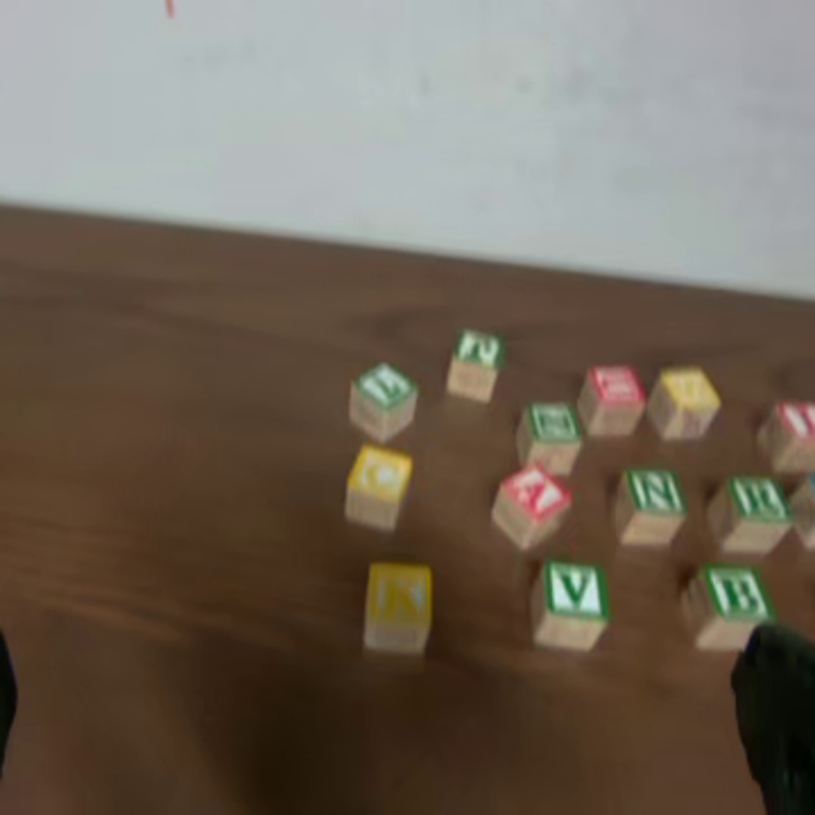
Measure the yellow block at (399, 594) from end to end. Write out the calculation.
True span ≈ 2.9 cm
Endpoints: (370, 594), (431, 594)
Apparent span = 431 - 370 = 61 px
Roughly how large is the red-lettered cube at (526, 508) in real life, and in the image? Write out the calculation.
True span ≈ 4.0 cm
Endpoints: (504, 531), (555, 480)
Apparent span = √((555 - 504)² + (531 - 480)²) = 72 px
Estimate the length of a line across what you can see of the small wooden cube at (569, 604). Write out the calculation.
True span ≈ 4.3 cm
Endpoints: (569, 562), (569, 648)
Apparent span = 648 - 562 = 86 px
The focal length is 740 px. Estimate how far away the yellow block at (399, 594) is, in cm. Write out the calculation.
Distance from the camera = focal length · true span / apparent span = 740 · 2.9 / 61 = 35.2 cm
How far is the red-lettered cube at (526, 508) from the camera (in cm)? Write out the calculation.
Distance from the camera = focal length · true span / apparent span = 740 · 4.0 / 72 = 41.1 cm
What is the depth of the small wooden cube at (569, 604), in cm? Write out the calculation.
Distance from the camera = focal length · true span / apparent span = 740 · 4.3 / 86 = 37.0 cm
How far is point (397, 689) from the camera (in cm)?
35.1
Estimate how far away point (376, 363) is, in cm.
50.6
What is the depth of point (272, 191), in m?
0.58
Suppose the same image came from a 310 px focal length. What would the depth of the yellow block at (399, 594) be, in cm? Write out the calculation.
Distance from the camera = focal length · true span / apparent span = 310 · 2.9 / 61 = 14.7 cm
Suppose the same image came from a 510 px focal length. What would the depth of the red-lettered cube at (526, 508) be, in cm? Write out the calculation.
Distance from the camera = focal length · true span / apparent span = 510 · 4.0 / 72 = 28.3 cm
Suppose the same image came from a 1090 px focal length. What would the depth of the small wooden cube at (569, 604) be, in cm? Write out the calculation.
Distance from the camera = focal length · true span / apparent span = 1090 · 4.3 / 86 = 54.5 cm
